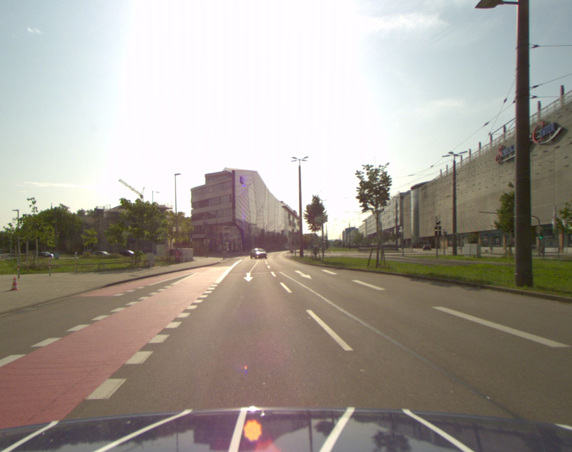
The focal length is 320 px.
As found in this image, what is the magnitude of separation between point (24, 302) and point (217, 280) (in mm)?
8279

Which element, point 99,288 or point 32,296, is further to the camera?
point 99,288

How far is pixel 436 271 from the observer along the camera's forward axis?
17.6 m

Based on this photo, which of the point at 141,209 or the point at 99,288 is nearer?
the point at 99,288

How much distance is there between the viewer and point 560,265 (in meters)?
21.9

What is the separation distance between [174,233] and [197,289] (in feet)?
73.1

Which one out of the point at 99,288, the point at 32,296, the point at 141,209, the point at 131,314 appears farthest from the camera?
the point at 141,209

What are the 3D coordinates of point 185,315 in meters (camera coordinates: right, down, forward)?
(-2.59, 2.27, 7.58)

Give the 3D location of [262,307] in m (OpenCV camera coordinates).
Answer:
(-0.69, 2.24, 8.48)

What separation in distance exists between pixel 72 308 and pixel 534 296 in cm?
1306

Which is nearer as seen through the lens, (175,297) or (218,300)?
(218,300)

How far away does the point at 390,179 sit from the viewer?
19.2 meters

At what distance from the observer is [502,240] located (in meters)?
72.2

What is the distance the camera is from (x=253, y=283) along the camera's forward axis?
14405 millimetres

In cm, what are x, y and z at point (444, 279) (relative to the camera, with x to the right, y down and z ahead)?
(602, 213, 1316)

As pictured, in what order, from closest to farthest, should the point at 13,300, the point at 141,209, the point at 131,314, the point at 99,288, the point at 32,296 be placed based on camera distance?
the point at 131,314 → the point at 13,300 → the point at 32,296 → the point at 99,288 → the point at 141,209

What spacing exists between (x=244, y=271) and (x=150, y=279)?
6.34 m

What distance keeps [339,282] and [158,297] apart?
7.41 m

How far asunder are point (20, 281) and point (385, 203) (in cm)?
1979

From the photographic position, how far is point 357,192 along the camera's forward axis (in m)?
19.4

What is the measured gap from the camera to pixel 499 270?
1894cm

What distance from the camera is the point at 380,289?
38.3 feet

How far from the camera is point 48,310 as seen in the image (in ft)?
28.0
